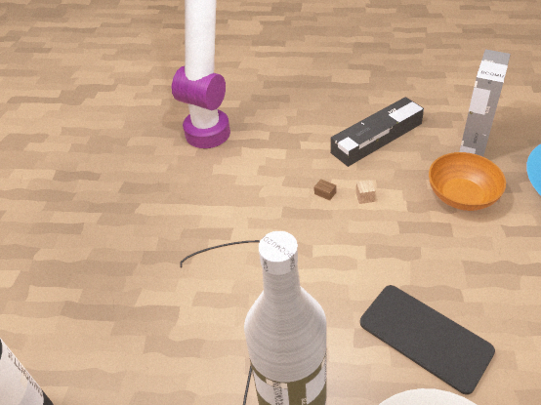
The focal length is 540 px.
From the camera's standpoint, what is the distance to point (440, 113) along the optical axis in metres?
0.995

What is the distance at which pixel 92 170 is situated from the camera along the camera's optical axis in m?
0.953

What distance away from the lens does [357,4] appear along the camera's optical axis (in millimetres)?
1313

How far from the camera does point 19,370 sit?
0.586 meters

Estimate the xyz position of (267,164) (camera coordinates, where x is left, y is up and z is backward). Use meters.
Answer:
(0.006, 0.066, -0.932)

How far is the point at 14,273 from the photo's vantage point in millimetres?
812

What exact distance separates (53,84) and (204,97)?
431mm

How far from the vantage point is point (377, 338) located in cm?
69.4

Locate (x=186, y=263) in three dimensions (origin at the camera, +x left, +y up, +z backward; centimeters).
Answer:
(12.0, -8.8, -80.0)

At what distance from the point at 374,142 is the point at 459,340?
374 millimetres

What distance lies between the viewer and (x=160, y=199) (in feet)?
2.929

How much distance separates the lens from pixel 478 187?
2.796 feet

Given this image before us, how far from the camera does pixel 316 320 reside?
48.7cm

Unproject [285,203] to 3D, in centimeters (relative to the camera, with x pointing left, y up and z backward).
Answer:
(-2.5, -0.1, -86.6)
